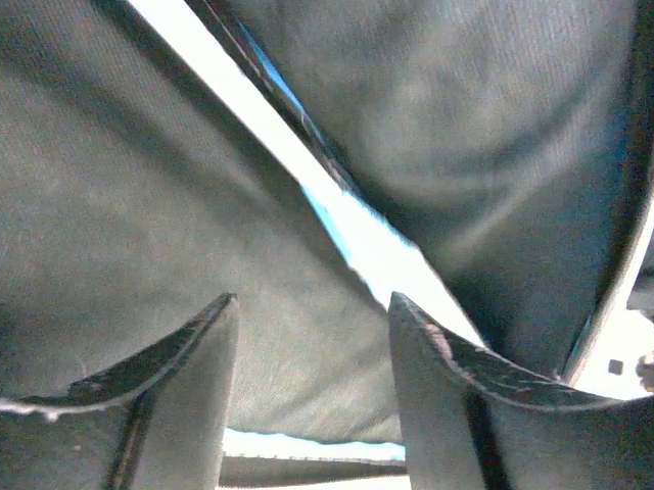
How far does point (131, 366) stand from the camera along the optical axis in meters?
0.08

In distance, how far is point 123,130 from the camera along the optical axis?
5.82 inches

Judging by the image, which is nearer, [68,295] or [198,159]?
[68,295]

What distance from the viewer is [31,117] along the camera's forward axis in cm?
12.8

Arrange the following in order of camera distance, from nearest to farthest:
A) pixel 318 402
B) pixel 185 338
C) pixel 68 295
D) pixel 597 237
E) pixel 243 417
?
pixel 185 338 → pixel 68 295 → pixel 597 237 → pixel 243 417 → pixel 318 402

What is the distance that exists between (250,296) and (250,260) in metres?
0.02

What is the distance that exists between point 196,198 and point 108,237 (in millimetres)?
35

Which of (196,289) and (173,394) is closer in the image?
(173,394)

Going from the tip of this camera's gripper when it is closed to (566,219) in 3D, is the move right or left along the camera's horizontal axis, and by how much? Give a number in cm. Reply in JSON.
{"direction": "right", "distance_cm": 9.5}

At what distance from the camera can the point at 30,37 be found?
0.13 m

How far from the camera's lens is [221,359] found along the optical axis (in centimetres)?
11.5

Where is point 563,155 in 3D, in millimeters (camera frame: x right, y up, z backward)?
(82, 31, -155)

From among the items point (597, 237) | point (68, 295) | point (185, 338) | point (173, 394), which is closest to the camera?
point (173, 394)

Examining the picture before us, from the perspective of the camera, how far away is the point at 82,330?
0.14 metres

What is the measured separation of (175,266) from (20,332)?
52 mm

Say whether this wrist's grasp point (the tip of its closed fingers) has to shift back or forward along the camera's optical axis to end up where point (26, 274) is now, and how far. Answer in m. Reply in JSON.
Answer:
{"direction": "back", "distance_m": 0.020}

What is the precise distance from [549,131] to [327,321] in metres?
0.13

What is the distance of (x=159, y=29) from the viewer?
149 millimetres

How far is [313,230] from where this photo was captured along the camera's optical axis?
20.5cm

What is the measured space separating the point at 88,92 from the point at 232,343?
9.2 cm

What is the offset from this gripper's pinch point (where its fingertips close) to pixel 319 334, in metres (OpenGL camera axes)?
(0.001, -0.025, -0.069)

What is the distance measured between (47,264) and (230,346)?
63 millimetres

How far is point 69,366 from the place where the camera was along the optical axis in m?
0.14

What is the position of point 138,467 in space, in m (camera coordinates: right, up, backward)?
(-0.027, -0.032, -0.063)

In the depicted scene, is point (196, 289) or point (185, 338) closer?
point (185, 338)

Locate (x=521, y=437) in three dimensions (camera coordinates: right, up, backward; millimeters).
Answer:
(23, -23, -52)

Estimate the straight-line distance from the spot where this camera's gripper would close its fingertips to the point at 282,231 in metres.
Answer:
0.06
